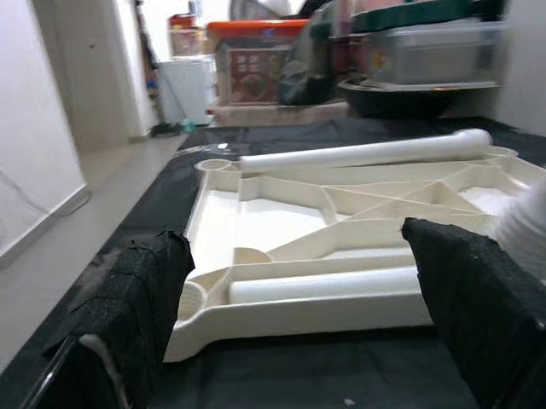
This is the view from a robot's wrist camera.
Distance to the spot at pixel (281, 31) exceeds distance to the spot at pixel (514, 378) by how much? 1.046 m farther.
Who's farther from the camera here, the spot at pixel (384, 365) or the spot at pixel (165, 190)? Probably the spot at pixel (165, 190).
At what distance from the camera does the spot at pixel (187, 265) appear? The camera is 0.105 m from the spot at pixel (187, 265).
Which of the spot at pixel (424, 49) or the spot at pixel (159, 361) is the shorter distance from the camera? The spot at pixel (159, 361) is closer to the camera.
